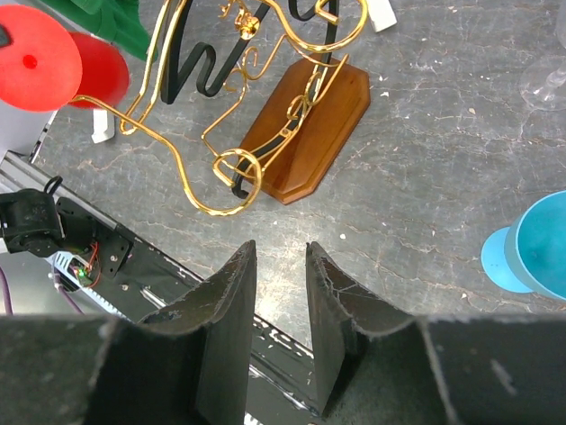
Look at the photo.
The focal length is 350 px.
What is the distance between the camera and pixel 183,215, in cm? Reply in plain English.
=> Maybe 55.3 cm.
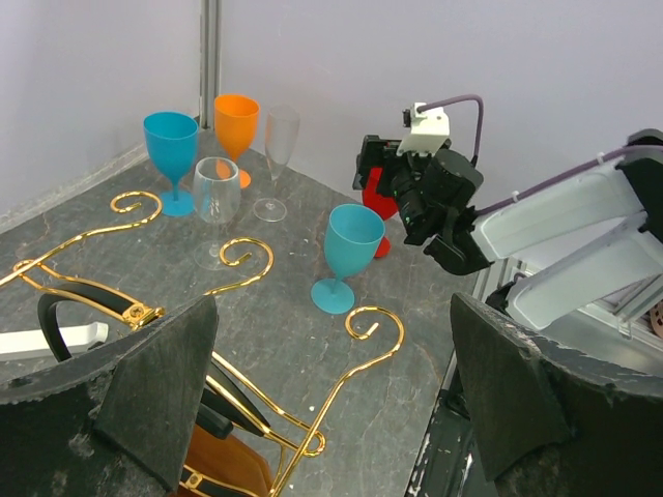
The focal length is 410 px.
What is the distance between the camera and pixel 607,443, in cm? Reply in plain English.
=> Maybe 6.2 cm.
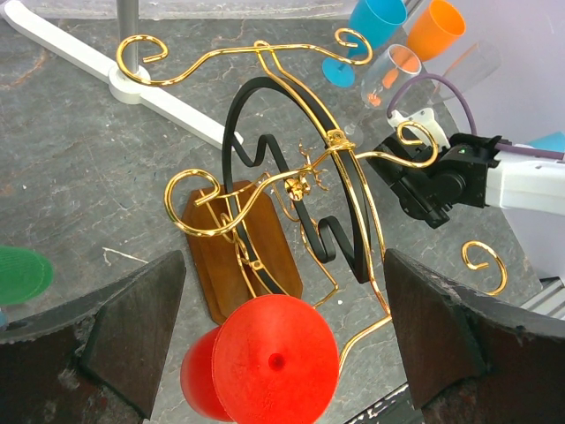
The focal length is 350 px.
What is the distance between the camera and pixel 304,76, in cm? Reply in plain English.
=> Maybe 66.2 cm.
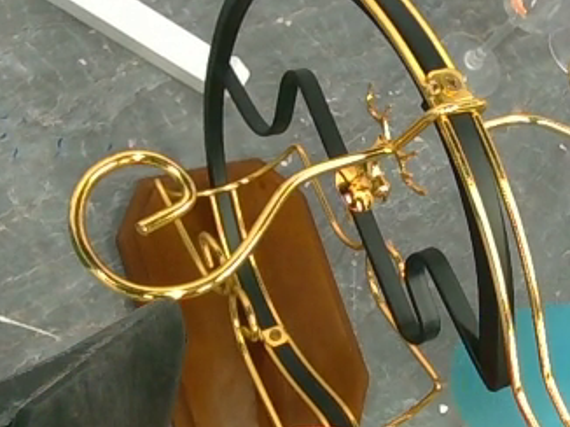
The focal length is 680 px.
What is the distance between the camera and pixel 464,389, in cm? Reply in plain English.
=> Maybe 37.2 cm.
